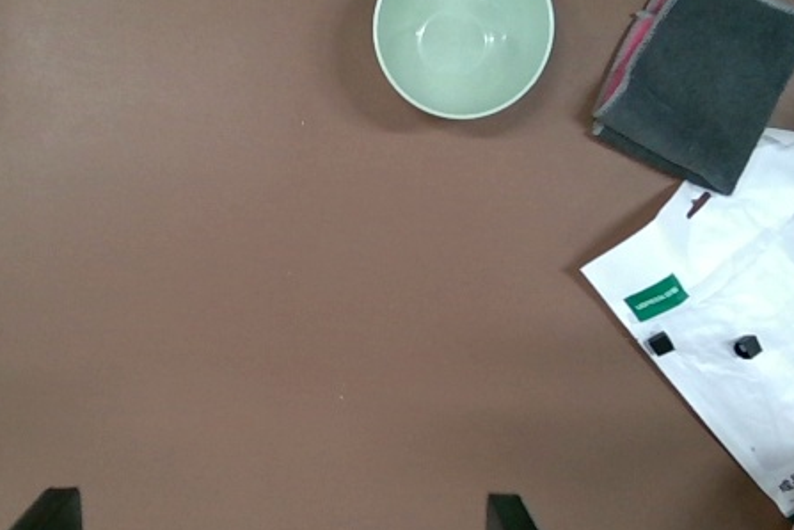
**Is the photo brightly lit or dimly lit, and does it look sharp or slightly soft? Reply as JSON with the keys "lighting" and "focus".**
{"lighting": "dim", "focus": "slightly soft"}

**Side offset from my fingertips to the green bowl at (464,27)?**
4.3 inches right

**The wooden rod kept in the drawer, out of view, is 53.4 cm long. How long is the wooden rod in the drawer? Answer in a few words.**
53.4 cm long

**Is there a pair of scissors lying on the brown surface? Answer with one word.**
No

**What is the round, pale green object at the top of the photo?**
It is a bowl.

